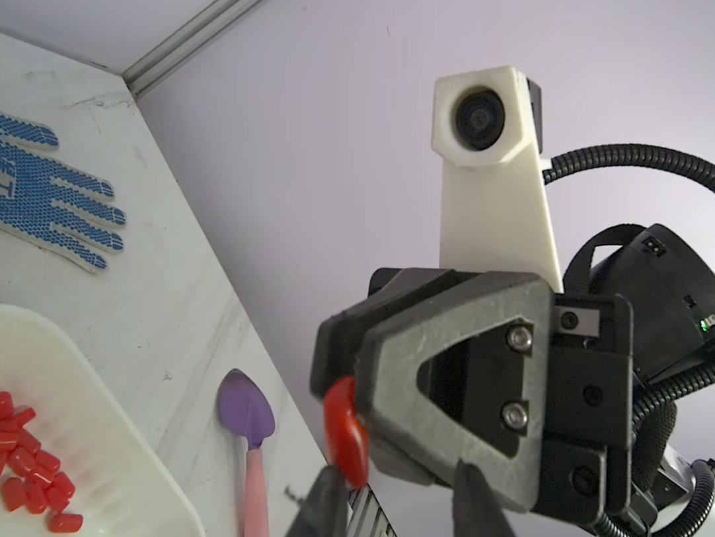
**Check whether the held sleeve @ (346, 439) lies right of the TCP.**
no

